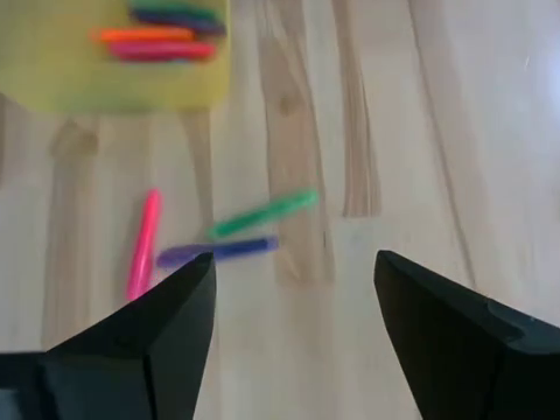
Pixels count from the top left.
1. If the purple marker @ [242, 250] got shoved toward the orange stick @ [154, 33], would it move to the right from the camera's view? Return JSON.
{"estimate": "no"}
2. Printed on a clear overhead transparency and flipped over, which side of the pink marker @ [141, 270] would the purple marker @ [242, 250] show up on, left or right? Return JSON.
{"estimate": "left"}
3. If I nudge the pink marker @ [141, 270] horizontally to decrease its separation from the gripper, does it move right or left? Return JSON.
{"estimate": "right"}
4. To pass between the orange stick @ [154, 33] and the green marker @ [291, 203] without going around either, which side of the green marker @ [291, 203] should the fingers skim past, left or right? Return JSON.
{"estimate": "left"}
